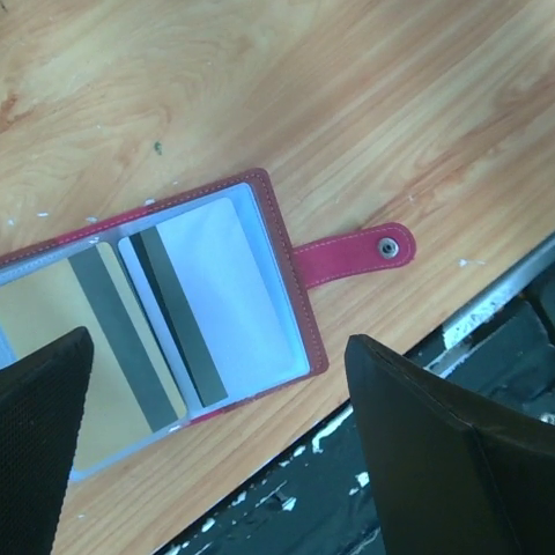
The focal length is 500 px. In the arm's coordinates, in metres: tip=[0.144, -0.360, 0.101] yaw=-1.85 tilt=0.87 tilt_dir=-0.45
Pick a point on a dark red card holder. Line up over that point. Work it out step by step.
Dark red card holder: at (374, 249)
Spot straight below the gripper: (187, 320)
Error right in the image ~ 0.086 m
Error up in the image ~ 0.034 m
Image right, in the arm's axes = (cos(yaw), sin(yaw)) = (cos(-1.85), sin(-1.85)) = (-0.276, -0.961)
Image up, in the arm's axes = (-sin(yaw), cos(yaw)) = (0.961, -0.276)
Move = error right * image right + error up * image up = 0.086 * (-0.276, -0.961) + 0.034 * (0.961, -0.276) = (0.009, -0.092) m
Target = tip + move = (0.144, -0.360) + (0.009, -0.092) = (0.153, -0.452) m
Length of the move = sqrt(0.009**2 + (-0.092)**2) = 0.092 m
Lined up before moving (within 0.02 m)? 0.092 >= 0.02, so no
